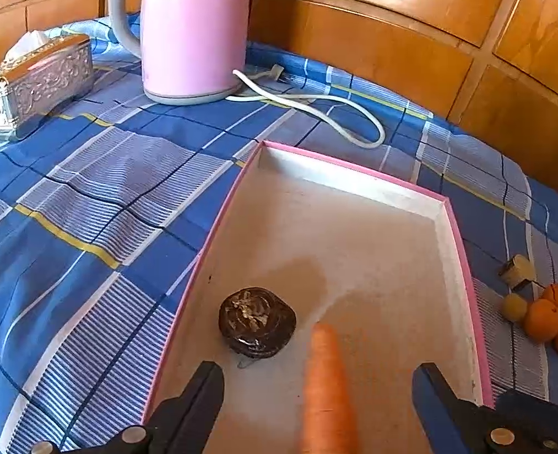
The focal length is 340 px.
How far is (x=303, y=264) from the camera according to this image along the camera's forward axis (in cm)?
24.6

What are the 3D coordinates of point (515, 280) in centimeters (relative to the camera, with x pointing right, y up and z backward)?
(23.2, -4.6, -27.2)

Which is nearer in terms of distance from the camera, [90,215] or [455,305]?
[455,305]

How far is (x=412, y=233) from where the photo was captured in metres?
0.293

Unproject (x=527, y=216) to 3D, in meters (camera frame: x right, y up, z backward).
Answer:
(0.332, 0.027, -0.369)

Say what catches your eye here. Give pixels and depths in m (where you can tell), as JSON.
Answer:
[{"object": "pink-rimmed tray", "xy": [464, 246]}, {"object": "dark round fruit", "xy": [256, 320], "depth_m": 0.180}]

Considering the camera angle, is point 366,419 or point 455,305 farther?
point 455,305

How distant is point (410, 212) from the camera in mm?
312

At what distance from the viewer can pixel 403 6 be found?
0.409 m

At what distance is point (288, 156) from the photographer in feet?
1.017

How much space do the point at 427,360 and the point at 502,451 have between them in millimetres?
162

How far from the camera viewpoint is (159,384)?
143 millimetres

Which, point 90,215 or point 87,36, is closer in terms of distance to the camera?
point 90,215

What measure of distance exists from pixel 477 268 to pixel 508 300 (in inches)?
1.96

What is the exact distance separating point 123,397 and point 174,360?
4.3cm

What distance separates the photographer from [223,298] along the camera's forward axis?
0.214 meters

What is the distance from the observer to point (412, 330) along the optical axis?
8.61 inches

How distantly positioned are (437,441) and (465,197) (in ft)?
1.195
